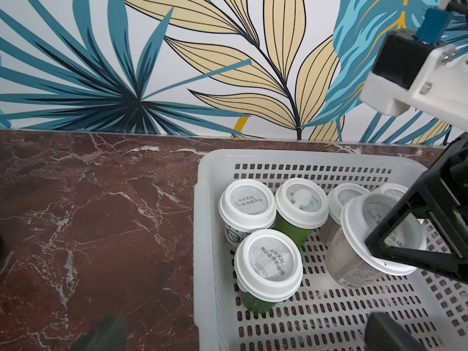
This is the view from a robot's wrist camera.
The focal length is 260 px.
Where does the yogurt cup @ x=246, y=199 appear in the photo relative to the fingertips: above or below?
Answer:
above
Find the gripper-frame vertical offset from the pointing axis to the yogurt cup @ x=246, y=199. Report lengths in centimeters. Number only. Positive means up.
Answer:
-8.7
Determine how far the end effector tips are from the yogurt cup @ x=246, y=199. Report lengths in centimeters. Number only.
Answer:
23.5
